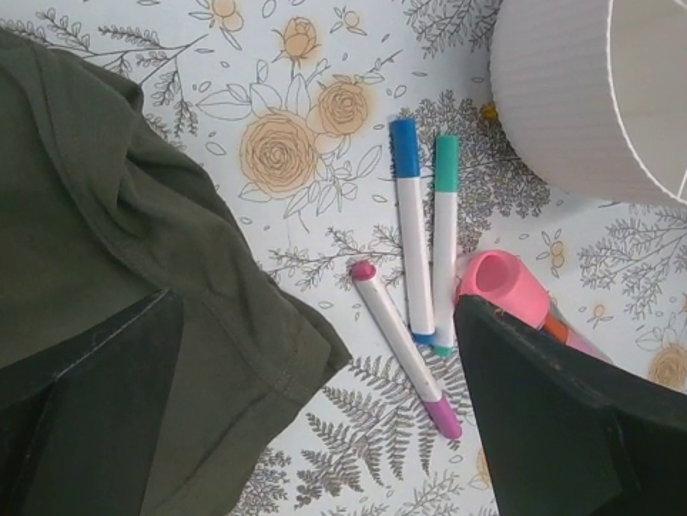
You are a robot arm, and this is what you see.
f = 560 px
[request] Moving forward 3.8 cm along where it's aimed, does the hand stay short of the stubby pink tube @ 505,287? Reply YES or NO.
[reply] YES
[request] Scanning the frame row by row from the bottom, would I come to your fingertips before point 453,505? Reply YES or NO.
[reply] NO.
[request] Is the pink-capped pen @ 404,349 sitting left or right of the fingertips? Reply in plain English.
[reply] In the photo, the pink-capped pen @ 404,349 is found to the right of the gripper.
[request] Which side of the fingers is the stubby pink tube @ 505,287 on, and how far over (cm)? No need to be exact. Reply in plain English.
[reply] Measured left/right from the fingertips, the stubby pink tube @ 505,287 sits 10 cm right.
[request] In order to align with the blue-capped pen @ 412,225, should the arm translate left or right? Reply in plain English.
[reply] To bring the tool in line with the blue-capped pen @ 412,225, nudge it right.
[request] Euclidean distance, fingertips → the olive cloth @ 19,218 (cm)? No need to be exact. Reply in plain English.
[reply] Straight-line range from the fingertips to the olive cloth @ 19,218: 13 cm.
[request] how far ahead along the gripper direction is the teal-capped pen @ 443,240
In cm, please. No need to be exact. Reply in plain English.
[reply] Measured along the approach axis, the fingertips are short of the teal-capped pen @ 443,240 by 11 cm.
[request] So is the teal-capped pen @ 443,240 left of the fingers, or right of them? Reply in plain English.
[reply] For alignment with the teal-capped pen @ 443,240, the direction of travel is right.
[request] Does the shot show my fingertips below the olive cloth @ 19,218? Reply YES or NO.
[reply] YES.
